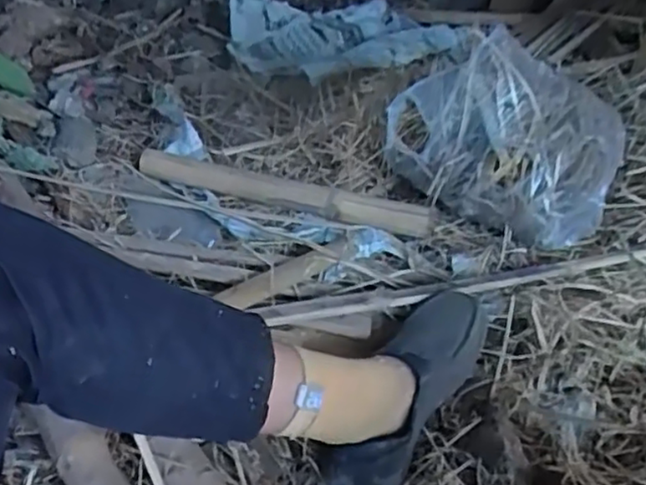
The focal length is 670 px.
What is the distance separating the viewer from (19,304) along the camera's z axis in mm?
416

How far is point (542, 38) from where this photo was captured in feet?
4.663

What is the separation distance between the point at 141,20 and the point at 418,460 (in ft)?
3.800

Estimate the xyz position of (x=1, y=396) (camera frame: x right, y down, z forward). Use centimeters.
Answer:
(-20.0, 9.6, 39.4)

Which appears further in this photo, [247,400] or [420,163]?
[420,163]

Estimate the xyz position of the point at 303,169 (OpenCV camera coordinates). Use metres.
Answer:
(-0.032, -0.116, 1.064)

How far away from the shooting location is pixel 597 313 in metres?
0.781

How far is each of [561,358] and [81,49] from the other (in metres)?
1.083

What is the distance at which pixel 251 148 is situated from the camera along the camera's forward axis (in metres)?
1.079

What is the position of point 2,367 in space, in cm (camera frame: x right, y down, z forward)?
(-19.9, 7.7, 39.2)

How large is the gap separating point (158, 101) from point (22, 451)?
2.309 ft

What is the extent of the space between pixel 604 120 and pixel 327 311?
472 mm

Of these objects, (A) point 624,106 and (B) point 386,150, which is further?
(A) point 624,106

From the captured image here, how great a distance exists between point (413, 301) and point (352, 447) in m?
0.220

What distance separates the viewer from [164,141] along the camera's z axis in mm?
1095

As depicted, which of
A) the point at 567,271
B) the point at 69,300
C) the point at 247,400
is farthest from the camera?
the point at 567,271

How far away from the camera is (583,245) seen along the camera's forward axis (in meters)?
0.904

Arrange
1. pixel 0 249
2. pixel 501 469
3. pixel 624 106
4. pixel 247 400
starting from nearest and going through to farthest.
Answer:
pixel 0 249 < pixel 247 400 < pixel 501 469 < pixel 624 106

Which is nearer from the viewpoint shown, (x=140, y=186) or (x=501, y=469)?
(x=501, y=469)

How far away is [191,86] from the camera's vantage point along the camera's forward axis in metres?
1.318

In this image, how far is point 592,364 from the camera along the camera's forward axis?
77.9cm

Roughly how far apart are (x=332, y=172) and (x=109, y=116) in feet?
1.410

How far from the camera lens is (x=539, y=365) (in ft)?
2.592
